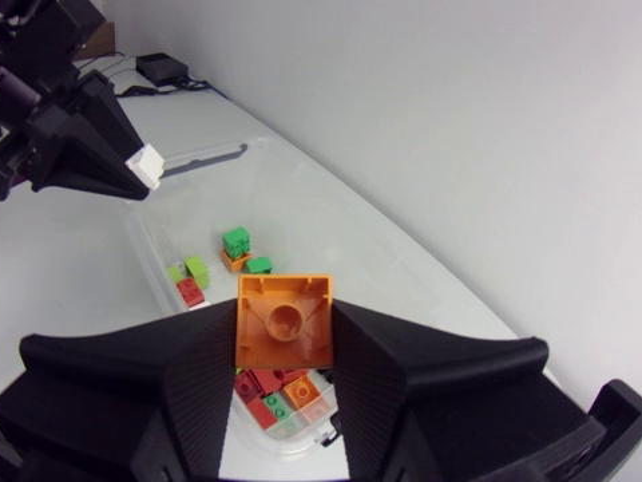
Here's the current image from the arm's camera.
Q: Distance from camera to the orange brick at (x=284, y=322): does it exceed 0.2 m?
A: Nope.
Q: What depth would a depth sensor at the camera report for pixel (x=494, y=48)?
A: 0.324 m.
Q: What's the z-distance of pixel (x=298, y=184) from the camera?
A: 0.324 m.
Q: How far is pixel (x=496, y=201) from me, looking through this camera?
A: 0.433 m.
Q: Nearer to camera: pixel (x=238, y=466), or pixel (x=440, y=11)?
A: Pixel (x=238, y=466).
